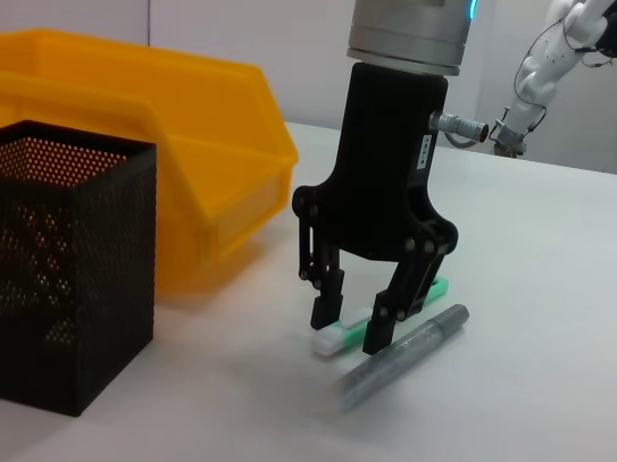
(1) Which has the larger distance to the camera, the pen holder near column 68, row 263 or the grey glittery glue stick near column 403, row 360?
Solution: Probably the grey glittery glue stick.
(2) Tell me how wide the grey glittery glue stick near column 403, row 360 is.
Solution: About 1.6 centimetres.
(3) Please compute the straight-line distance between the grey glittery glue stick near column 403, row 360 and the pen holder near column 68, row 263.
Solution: Roughly 17.3 centimetres.
